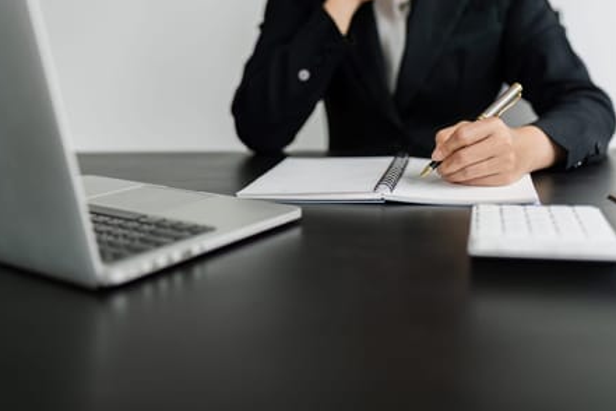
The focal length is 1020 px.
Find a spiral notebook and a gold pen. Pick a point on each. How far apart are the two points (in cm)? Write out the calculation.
Spiral notebook: at (376, 183), depth ~ 102.6 cm
Gold pen: at (488, 113), depth ~ 109.1 cm
Offset in the image plane ~ 14.2 cm
Depth offset = 109.1 - 102.6 = 6.5 cm
Distance = sqrt(offset in the image plane**2 + depth offset**2) = sqrt(14.2**2 + 6.5**2) = 15.6 cm
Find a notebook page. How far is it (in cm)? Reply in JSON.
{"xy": [457, 192], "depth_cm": 100.5}
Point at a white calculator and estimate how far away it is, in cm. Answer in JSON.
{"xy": [546, 234], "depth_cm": 79.8}
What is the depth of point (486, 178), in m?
1.034
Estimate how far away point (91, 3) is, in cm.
189.6
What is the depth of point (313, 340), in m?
0.679
